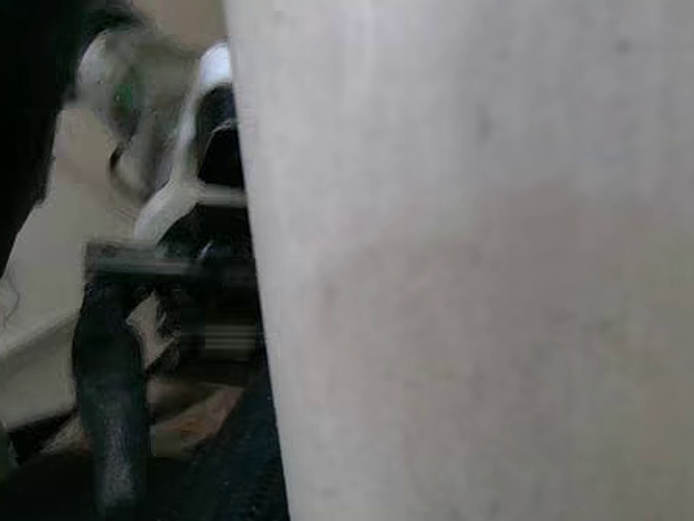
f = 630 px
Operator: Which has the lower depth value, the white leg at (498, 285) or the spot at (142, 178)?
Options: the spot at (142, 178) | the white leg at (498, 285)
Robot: the white leg at (498, 285)
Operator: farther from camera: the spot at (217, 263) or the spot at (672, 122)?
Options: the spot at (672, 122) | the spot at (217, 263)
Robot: the spot at (217, 263)
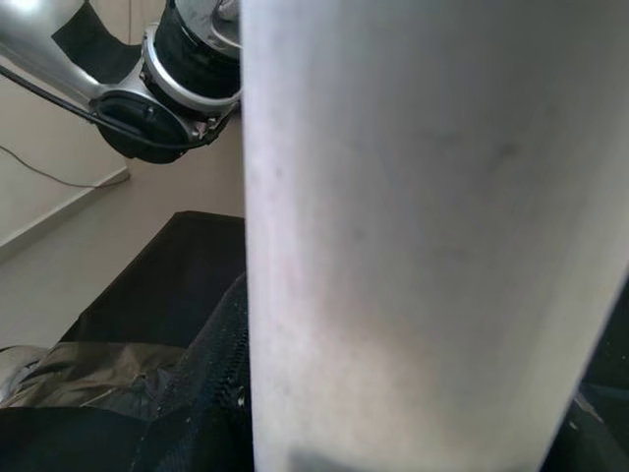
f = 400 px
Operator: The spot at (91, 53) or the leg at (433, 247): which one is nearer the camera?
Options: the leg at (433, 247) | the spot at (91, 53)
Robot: the leg at (433, 247)
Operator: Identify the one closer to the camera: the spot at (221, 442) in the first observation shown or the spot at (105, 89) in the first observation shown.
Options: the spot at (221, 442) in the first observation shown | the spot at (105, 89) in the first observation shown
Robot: the spot at (221, 442) in the first observation shown
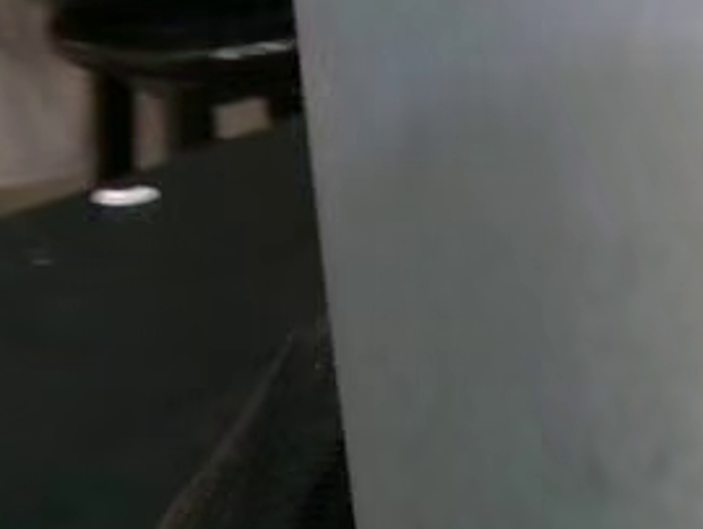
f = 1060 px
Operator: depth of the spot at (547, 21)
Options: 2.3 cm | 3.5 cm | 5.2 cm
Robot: 5.2 cm
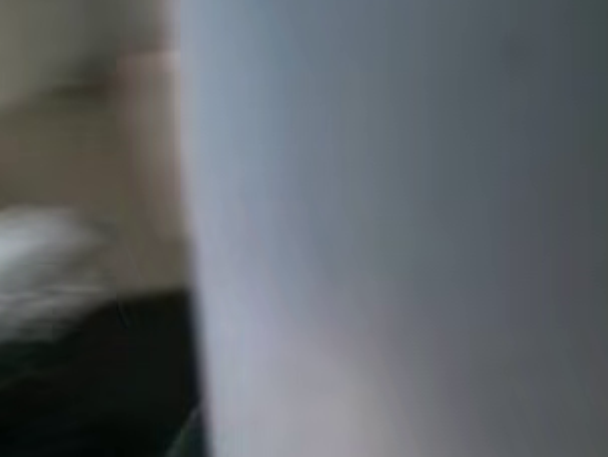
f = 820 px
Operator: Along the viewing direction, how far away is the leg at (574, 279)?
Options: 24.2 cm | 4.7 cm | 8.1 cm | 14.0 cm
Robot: 4.7 cm
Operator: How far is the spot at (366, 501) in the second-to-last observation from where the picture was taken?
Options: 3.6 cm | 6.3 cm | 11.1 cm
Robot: 6.3 cm
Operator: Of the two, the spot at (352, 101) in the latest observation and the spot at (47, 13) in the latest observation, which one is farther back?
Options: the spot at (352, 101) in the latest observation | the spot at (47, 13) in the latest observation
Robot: the spot at (47, 13) in the latest observation
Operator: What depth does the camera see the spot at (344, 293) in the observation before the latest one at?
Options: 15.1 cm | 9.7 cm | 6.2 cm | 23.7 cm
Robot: 6.2 cm
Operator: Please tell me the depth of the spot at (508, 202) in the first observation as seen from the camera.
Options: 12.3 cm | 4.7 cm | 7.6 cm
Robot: 4.7 cm
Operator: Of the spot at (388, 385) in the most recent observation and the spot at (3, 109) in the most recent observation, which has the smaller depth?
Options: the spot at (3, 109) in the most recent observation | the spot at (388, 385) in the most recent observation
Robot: the spot at (388, 385) in the most recent observation
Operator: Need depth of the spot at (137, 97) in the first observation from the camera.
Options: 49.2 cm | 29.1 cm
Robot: 29.1 cm
